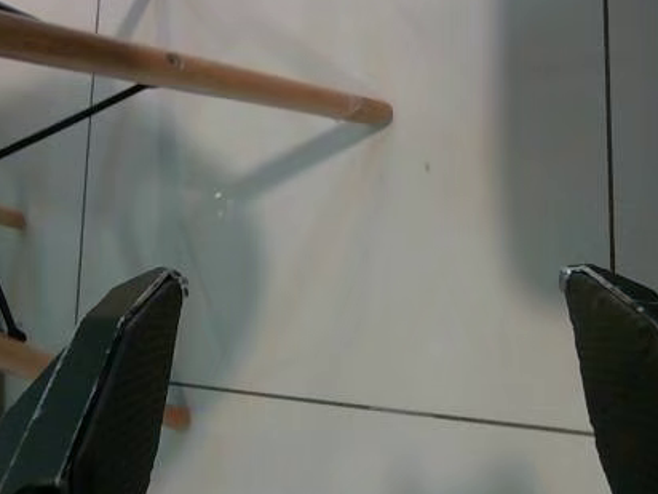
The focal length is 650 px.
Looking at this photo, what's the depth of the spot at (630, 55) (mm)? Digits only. 515
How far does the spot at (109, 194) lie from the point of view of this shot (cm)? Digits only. 79.8
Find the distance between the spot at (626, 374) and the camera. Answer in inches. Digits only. 3.5
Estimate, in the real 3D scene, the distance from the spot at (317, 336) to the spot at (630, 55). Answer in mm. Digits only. 367
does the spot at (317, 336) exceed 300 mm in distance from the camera yes
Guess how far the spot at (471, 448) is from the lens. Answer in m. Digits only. 0.537
